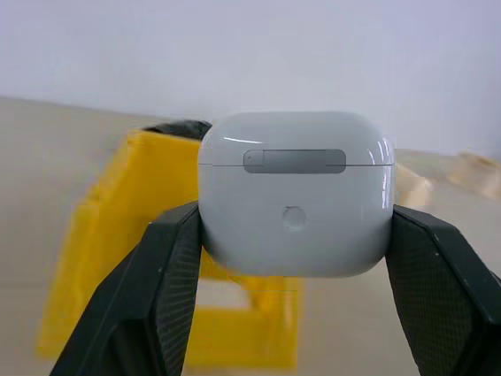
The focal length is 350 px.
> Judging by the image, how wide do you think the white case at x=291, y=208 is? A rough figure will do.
Approximately 49 millimetres
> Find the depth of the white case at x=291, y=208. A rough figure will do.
Approximately 89 millimetres
